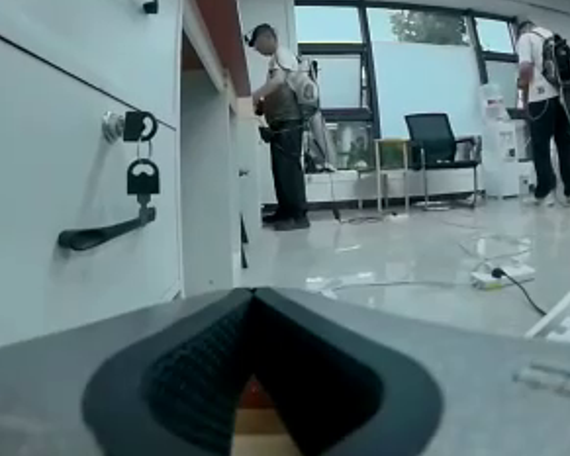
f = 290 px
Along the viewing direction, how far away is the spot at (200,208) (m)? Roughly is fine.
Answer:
around 0.8 m
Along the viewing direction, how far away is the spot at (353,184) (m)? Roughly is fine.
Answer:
around 3.0 m
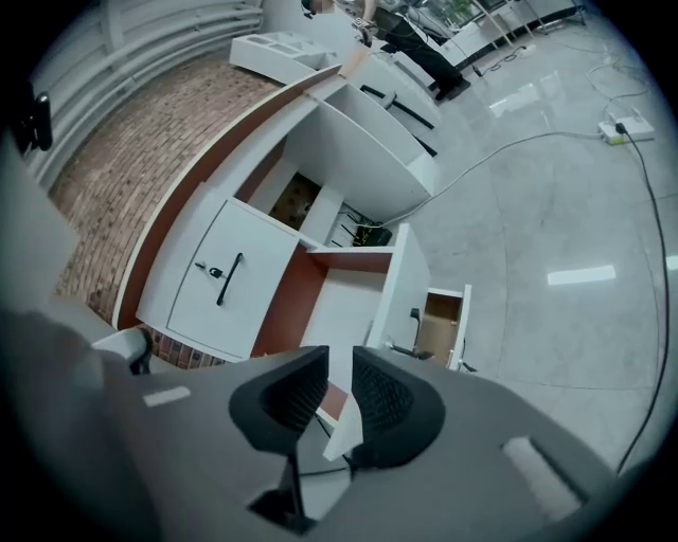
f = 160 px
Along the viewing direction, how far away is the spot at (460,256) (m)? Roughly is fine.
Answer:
around 0.5 m
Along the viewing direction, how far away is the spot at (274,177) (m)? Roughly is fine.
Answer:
around 0.7 m
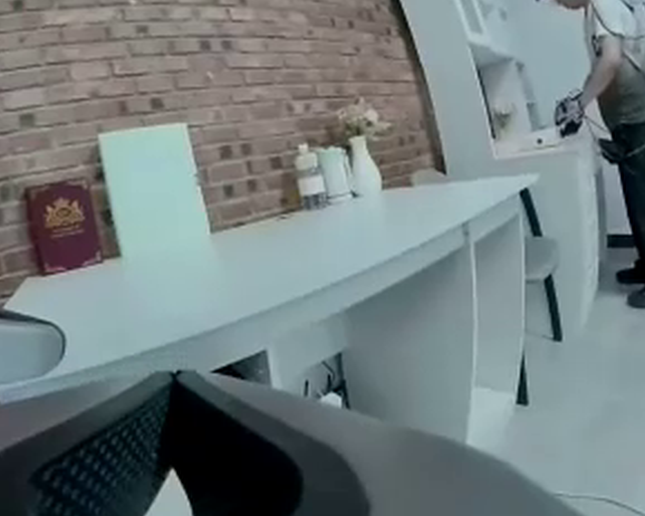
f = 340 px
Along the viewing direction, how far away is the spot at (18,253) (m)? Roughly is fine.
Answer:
around 0.6 m
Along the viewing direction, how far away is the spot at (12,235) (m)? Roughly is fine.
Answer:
around 0.6 m
